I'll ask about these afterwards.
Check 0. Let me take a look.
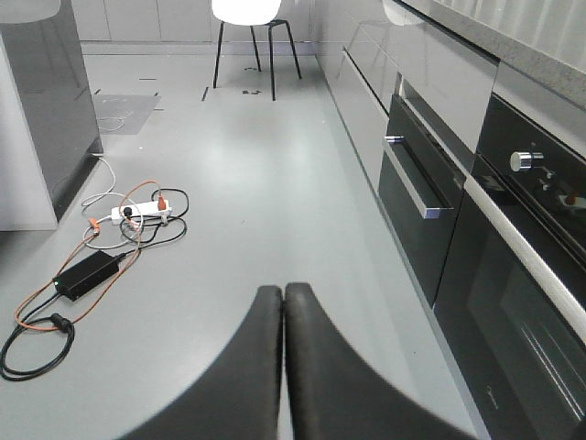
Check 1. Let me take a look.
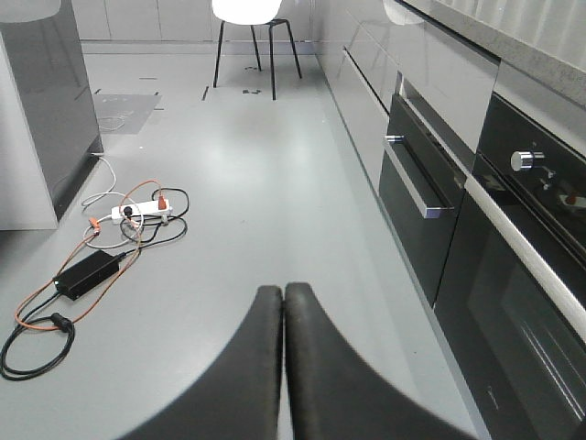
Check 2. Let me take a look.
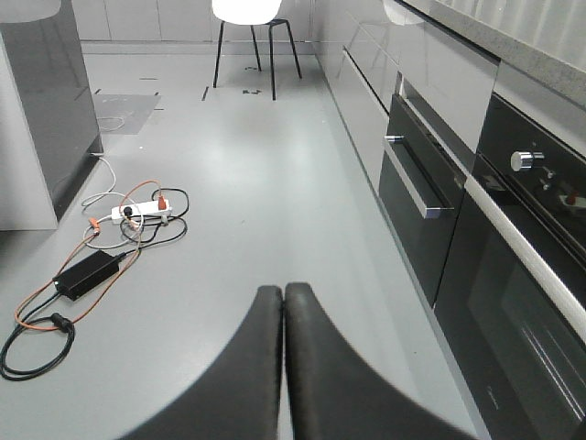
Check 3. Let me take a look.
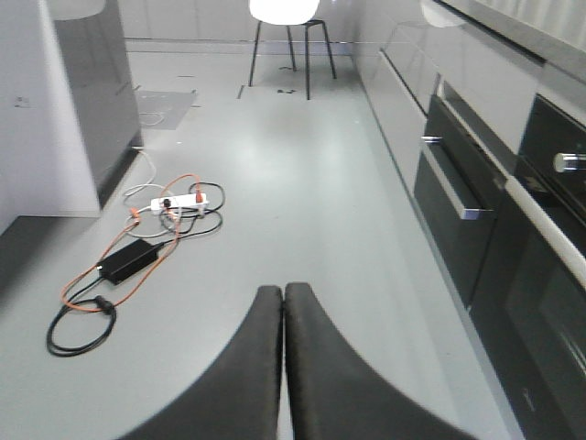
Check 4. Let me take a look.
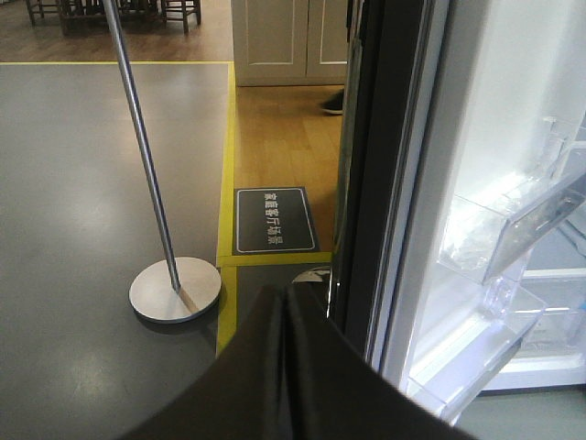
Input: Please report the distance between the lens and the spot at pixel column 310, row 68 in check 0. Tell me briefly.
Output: Roughly 3.44 m from the viewpoint.
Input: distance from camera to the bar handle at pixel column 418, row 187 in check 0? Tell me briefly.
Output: I'd estimate 1.22 m.
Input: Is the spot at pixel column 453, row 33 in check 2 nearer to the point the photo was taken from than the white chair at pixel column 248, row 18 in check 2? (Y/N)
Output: Y.
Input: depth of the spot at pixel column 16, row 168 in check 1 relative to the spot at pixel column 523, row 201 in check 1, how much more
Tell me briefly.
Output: My estimate is 0.79 m.
